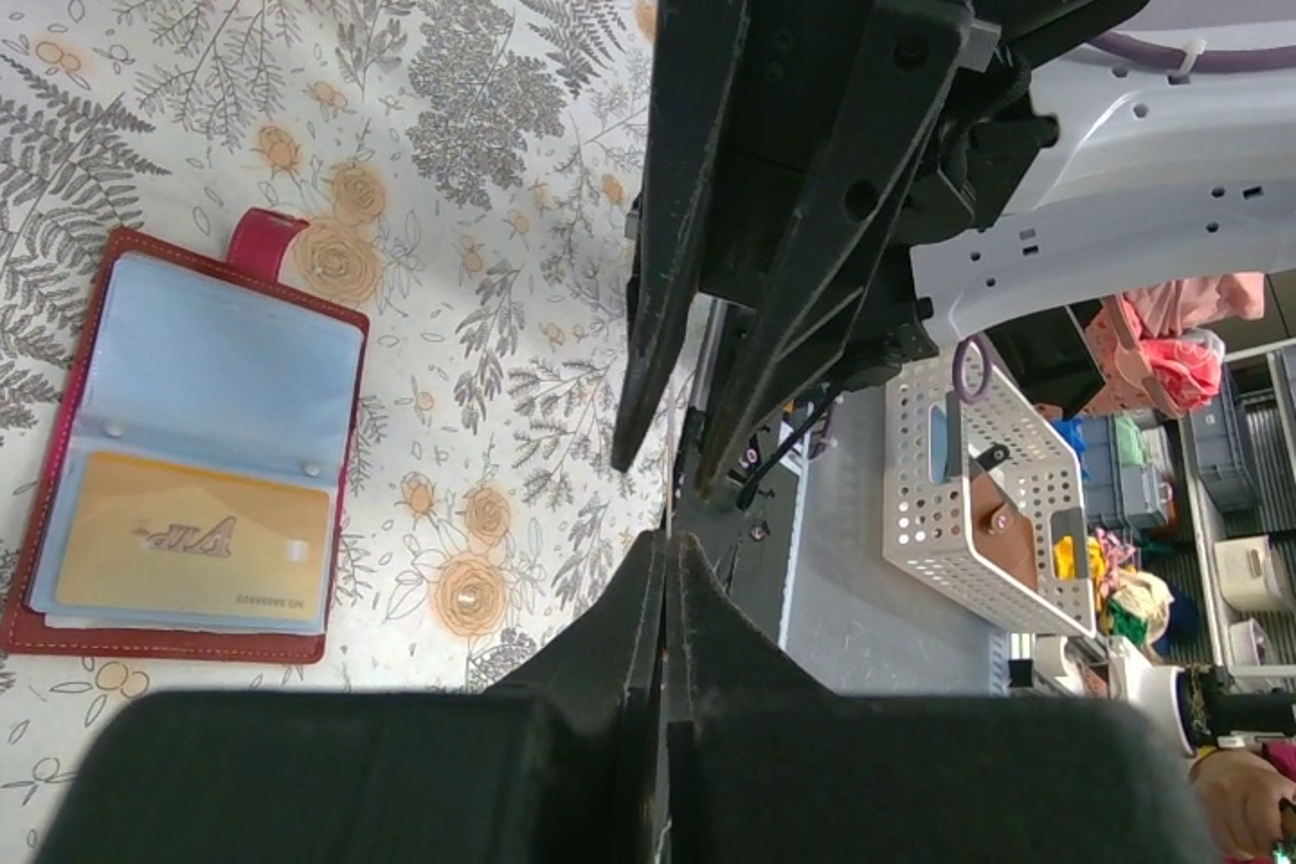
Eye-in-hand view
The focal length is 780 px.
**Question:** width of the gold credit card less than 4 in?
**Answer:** yes

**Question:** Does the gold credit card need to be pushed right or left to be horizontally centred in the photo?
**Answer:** right

